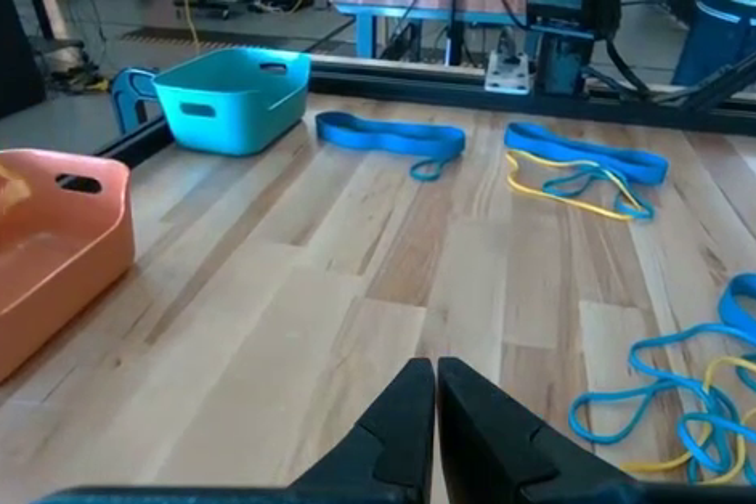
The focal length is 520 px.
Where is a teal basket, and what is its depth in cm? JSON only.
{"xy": [225, 129], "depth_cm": 44.3}
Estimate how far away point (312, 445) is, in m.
0.22
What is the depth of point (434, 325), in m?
0.29
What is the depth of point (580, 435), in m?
0.23
